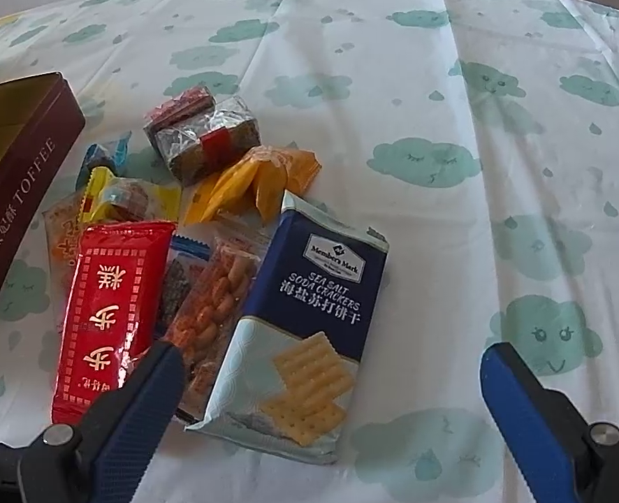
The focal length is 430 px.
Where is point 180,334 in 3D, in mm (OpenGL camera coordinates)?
(-56, -36, -178)

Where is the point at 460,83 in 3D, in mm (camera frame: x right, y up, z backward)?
(118, 131, -304)

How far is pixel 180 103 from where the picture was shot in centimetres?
26.6

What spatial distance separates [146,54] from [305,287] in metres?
0.326

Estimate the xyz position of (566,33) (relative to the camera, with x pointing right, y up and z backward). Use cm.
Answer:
(27.8, 23.3, -36.0)

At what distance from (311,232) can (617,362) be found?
17.2 centimetres

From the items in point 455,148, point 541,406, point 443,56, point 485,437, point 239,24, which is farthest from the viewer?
point 239,24

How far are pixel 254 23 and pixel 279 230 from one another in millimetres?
291

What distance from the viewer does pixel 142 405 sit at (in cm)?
8.7

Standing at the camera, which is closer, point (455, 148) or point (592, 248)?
point (592, 248)

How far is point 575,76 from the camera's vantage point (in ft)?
1.020

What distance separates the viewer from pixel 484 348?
7.47 inches

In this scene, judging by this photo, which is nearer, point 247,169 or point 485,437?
point 485,437

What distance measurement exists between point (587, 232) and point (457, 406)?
0.448 feet

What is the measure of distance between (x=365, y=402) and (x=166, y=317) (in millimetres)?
100

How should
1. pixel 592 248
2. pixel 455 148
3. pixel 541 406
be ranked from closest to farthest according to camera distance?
pixel 541 406, pixel 592 248, pixel 455 148

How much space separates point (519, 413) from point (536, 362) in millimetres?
115

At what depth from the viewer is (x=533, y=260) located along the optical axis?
0.213m

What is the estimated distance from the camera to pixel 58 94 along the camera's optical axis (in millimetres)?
277

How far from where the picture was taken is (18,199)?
0.247 m

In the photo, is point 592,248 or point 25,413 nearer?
point 25,413

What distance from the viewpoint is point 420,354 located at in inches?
7.58

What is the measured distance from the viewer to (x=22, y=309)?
222 millimetres
